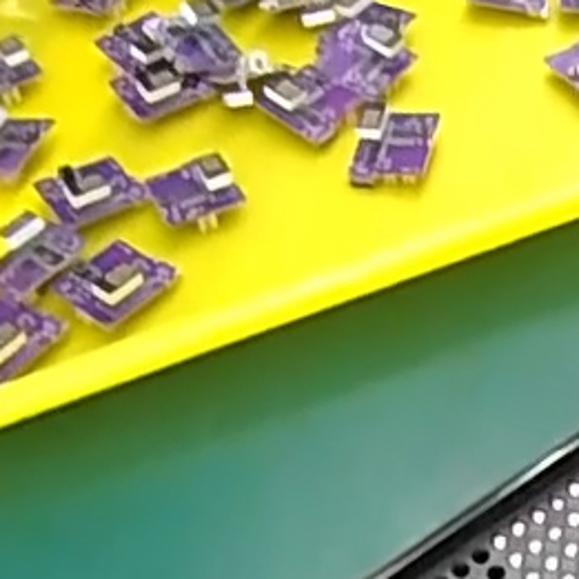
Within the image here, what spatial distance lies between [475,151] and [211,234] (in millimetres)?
91

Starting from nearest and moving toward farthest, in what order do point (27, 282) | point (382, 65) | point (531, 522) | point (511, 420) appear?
point (531, 522), point (511, 420), point (27, 282), point (382, 65)

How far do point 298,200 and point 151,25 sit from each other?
0.09m

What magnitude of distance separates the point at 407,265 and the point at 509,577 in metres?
0.10

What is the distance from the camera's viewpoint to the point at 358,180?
1.323ft

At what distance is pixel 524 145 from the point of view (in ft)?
1.34

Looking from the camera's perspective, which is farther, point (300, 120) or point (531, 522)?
point (300, 120)

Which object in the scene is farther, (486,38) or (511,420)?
(486,38)

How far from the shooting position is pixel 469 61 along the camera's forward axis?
0.43m

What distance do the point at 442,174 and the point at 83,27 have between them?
0.508 ft

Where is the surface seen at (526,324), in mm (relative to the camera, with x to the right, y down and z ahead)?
(68, 10, 356)

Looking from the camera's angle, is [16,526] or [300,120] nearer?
[16,526]

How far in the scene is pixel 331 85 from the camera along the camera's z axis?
1.395ft

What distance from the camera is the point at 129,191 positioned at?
40.2cm

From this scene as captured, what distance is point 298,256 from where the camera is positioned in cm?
38.5

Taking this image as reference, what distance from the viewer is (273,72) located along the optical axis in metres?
0.42

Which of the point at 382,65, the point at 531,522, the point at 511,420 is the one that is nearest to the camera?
the point at 531,522

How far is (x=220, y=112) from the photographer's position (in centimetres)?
42.7

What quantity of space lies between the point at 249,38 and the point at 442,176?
0.10 m

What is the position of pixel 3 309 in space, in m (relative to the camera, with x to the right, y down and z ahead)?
(-0.084, 0.006, 0.379)

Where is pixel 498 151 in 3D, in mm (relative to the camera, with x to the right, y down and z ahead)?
(69, -45, 407)

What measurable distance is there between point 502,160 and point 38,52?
0.577 ft

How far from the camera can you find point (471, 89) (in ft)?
1.38
